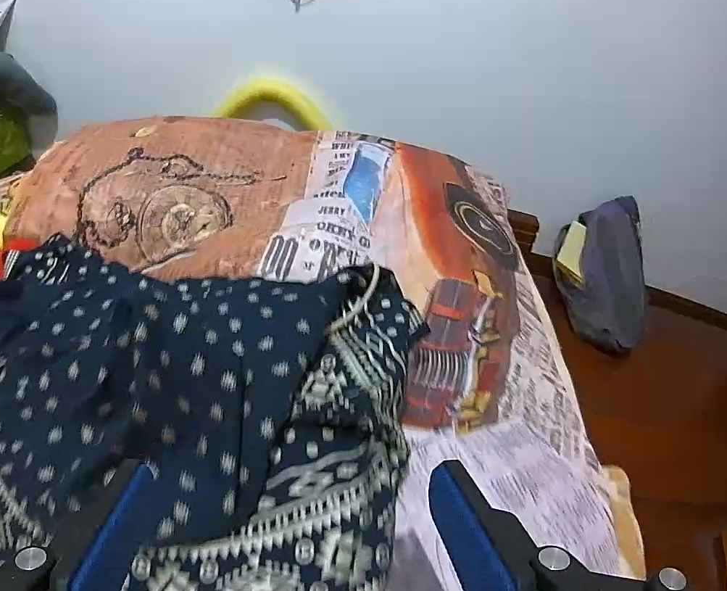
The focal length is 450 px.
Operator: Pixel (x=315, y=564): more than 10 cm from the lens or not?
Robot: Yes.
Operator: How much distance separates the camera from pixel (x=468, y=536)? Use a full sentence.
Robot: The z-distance from the camera to pixel (x=468, y=536) is 8.2 cm.
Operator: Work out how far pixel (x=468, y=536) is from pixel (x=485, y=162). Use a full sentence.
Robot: The distance separating pixel (x=468, y=536) and pixel (x=485, y=162) is roughly 135.3 cm.
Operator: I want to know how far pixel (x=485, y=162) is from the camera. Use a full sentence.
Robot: Relative to the camera, pixel (x=485, y=162) sits at a depth of 130.3 cm.
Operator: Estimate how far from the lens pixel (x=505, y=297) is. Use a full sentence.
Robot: Measured from the camera, pixel (x=505, y=297) is 52.6 cm away.
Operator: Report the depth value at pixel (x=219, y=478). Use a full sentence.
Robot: Pixel (x=219, y=478) sits 24.1 cm from the camera.
